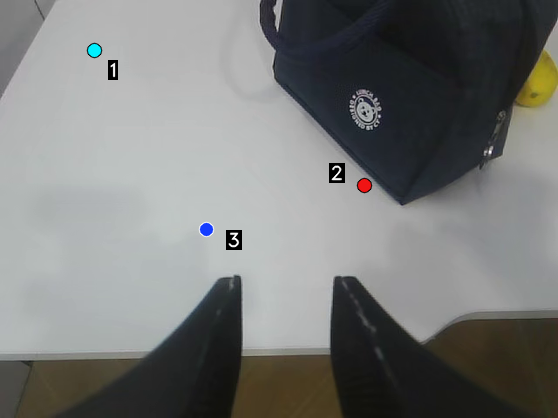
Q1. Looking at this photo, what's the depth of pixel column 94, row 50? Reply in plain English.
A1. About 498 millimetres.

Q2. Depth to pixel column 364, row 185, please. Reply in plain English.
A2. Pixel column 364, row 185 sits about 366 millimetres away.

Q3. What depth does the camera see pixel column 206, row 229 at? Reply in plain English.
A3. Maybe 343 millimetres.

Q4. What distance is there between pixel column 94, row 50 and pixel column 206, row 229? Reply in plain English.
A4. approx 292 millimetres

